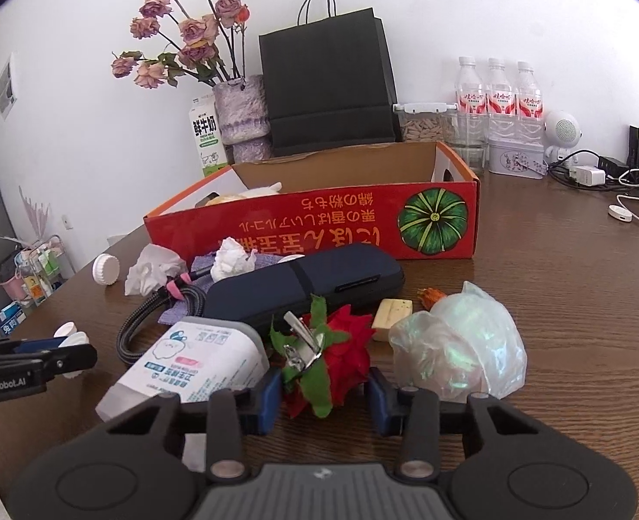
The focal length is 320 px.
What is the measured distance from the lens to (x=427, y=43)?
0.537m

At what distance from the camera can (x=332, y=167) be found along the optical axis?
472 millimetres

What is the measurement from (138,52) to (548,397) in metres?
0.925

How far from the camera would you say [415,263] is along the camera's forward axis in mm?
271

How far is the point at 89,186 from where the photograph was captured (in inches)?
43.50

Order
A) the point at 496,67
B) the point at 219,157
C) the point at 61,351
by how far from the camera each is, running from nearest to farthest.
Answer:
the point at 61,351
the point at 496,67
the point at 219,157

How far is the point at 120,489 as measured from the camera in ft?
0.128

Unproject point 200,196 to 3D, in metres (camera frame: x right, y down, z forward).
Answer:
(-0.159, -0.088, 0.406)

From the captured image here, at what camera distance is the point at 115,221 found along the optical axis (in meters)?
1.146

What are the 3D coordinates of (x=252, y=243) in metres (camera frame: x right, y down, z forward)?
(-0.062, -0.016, 0.298)

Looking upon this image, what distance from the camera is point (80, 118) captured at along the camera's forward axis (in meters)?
0.944

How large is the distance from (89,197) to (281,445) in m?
1.461

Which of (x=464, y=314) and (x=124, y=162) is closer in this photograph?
(x=464, y=314)

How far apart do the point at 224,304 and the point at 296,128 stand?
1.694 feet

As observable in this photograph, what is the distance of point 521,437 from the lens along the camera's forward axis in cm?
5.5

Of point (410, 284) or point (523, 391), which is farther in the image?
point (410, 284)

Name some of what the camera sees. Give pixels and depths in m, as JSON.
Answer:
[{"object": "red flower clip", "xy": [328, 358], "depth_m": 0.127}]

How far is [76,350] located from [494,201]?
0.471 meters
